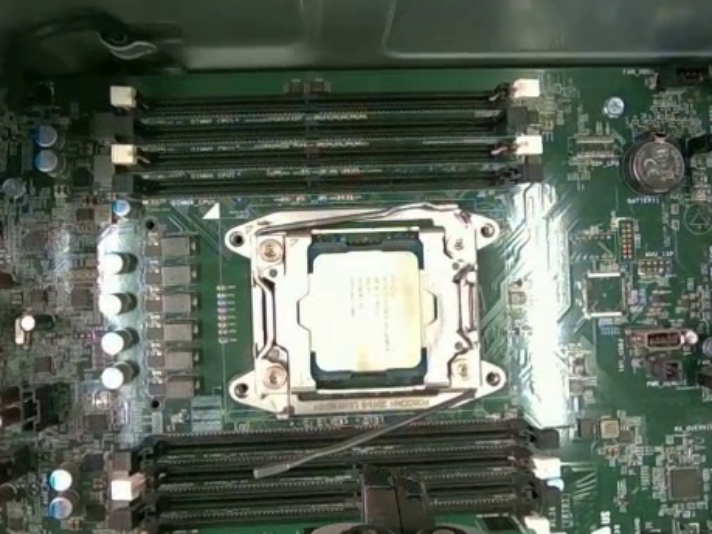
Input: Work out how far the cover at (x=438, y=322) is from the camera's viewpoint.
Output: The camera is 22.5 centimeters from the cover at (x=438, y=322).
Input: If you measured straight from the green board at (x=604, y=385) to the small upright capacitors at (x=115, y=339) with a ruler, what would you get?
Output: That's roughly 18.3 centimeters.
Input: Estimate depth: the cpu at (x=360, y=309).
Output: About 22.3 centimeters.
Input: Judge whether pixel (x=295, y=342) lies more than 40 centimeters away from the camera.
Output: no
